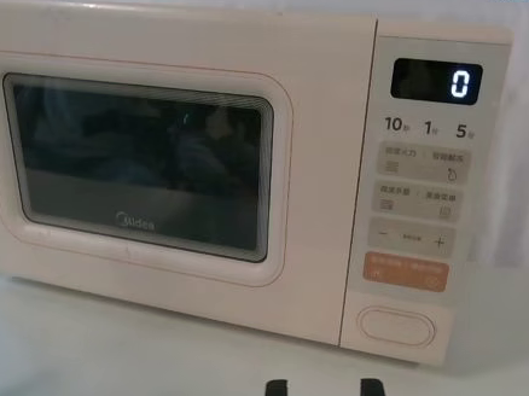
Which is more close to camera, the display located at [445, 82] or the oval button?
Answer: display
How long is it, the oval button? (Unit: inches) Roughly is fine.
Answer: 2
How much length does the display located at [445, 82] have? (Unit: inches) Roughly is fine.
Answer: 2
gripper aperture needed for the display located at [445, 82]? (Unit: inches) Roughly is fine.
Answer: 1
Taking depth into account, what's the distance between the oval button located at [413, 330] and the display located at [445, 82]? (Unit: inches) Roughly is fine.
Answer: 7
